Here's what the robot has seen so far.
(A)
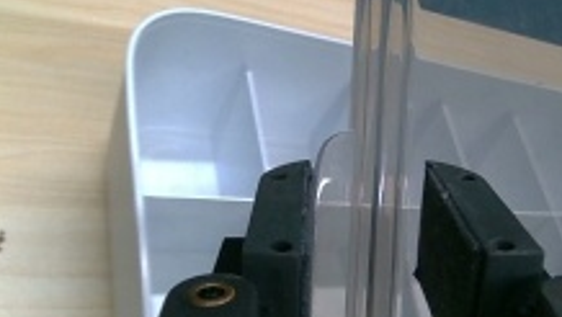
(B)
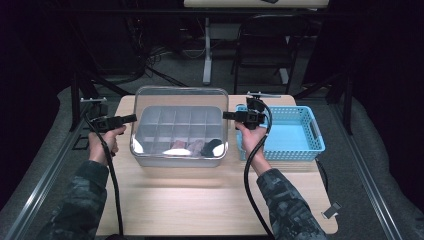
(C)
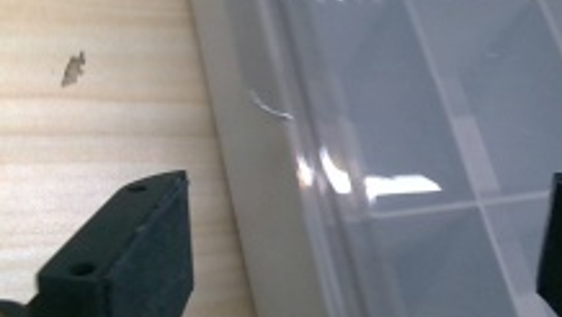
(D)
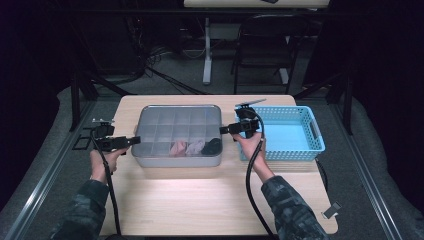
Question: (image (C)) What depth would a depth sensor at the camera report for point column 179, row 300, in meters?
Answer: 0.099 meters

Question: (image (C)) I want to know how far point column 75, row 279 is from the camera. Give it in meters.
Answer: 0.072 meters

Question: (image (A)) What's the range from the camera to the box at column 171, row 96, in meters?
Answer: 0.284 meters

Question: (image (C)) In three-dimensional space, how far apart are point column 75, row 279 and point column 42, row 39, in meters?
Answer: 0.162 meters

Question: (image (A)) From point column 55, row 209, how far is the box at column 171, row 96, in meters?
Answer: 0.076 meters

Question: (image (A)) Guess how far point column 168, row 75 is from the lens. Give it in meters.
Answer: 0.272 meters

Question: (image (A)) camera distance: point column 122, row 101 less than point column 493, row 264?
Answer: No

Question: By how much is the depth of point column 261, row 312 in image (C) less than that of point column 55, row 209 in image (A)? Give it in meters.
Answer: 0.093 meters

